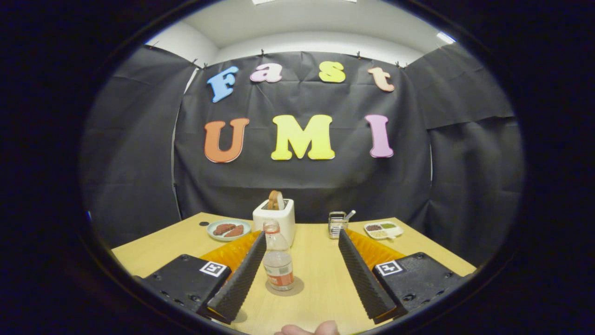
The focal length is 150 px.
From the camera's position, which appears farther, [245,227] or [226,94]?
[226,94]

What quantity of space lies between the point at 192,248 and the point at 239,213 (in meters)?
0.429

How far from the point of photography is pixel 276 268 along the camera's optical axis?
22.6 centimetres

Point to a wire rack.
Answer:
[337,224]

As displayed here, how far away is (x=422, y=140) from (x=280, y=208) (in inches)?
39.03

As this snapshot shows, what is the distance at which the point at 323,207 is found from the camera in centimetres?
77.4

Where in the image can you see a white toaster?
(275,217)

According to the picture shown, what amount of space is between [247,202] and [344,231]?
0.746 metres

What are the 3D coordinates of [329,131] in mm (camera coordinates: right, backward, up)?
(153, -800, 261)

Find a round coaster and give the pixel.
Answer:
[294,291]

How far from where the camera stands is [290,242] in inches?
17.96

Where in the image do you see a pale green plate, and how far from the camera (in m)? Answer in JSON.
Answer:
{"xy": [213, 230], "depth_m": 0.526}

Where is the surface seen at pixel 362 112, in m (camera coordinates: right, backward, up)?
(0.366, -0.800, 0.417)

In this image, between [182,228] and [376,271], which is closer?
[376,271]

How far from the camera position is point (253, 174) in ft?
2.607

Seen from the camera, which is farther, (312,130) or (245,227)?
(312,130)

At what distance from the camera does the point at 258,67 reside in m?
0.837

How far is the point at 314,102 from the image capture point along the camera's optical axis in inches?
32.34

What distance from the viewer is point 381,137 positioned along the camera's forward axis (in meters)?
0.771

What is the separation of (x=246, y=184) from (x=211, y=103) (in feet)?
2.435

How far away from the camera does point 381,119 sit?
777 millimetres

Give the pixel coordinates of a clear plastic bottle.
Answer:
(277, 260)

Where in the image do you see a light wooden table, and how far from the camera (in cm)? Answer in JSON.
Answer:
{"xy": [320, 284], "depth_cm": 26.7}
